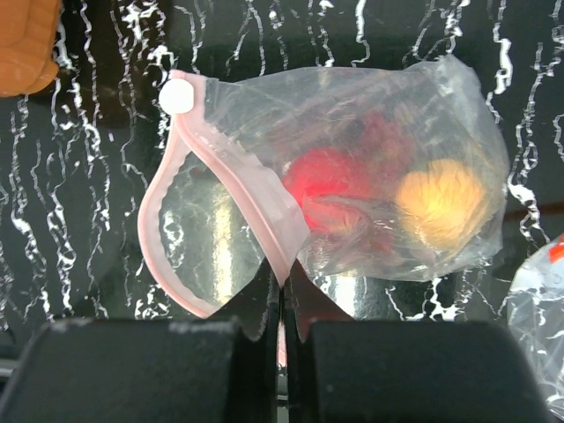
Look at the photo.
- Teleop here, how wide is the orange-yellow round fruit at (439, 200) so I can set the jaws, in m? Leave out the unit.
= 0.095
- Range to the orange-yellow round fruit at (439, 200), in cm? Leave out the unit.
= 34.0
